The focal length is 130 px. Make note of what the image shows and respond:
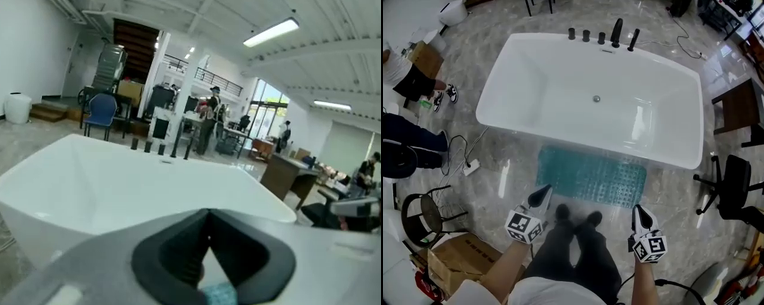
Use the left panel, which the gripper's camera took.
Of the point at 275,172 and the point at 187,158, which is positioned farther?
the point at 275,172

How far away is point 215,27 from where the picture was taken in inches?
107.92

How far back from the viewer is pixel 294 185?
242.2cm

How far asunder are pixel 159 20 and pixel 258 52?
10.191 ft

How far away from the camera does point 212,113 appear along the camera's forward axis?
3.477 m

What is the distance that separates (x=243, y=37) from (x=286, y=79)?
104.50 inches

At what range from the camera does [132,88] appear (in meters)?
3.454

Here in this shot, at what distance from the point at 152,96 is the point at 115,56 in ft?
5.493

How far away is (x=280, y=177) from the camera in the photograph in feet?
6.468

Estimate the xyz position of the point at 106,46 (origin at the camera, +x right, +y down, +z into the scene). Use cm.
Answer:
(-256.7, -306.3, 300.5)

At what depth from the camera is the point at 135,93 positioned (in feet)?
11.602

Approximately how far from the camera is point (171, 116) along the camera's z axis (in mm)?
3458

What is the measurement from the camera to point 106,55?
10.185 ft

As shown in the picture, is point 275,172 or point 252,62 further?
point 252,62

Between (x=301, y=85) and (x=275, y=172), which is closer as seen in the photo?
(x=275, y=172)

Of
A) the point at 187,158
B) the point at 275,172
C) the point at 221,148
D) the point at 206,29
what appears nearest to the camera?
the point at 187,158

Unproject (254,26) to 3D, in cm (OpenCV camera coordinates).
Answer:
(143.2, -293.2, 215.5)

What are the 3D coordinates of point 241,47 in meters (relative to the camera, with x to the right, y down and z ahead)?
(1.545, -3.307, 3.361)

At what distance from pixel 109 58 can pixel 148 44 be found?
1544 mm

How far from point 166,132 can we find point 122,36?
3.820m

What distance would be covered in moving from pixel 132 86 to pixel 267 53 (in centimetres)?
416.2

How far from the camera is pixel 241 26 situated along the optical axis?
2331 mm

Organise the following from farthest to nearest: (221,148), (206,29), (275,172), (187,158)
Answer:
(221,148)
(206,29)
(275,172)
(187,158)
